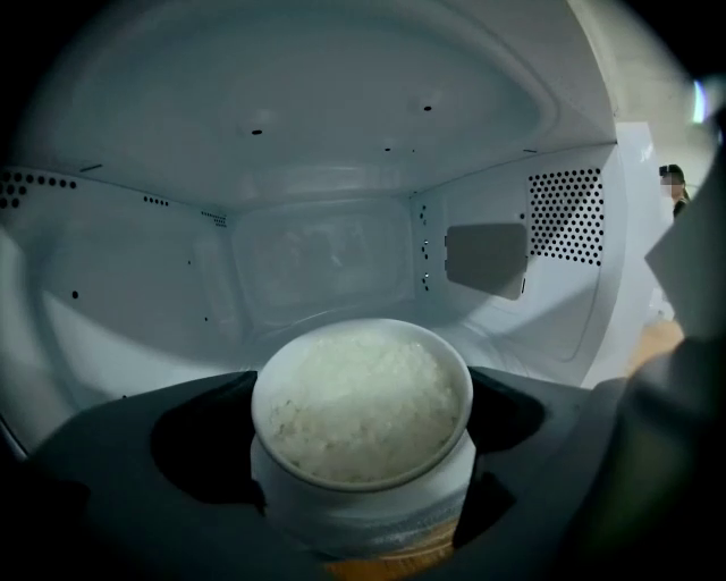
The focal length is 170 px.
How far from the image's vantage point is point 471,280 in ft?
0.60

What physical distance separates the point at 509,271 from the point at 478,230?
57mm

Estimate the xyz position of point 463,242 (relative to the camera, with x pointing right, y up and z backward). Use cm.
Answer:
(11.9, 5.8, -18.4)

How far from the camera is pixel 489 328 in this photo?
0.16 meters

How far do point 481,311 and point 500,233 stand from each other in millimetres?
87

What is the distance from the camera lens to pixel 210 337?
15.2 centimetres

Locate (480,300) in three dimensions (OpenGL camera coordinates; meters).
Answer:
(0.132, -0.010, -0.172)

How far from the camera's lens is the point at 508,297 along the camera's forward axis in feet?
0.45

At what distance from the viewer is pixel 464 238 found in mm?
181

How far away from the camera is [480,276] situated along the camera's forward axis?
0.17 m

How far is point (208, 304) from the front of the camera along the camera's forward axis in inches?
6.24

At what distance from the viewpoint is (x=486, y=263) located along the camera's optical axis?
158 mm
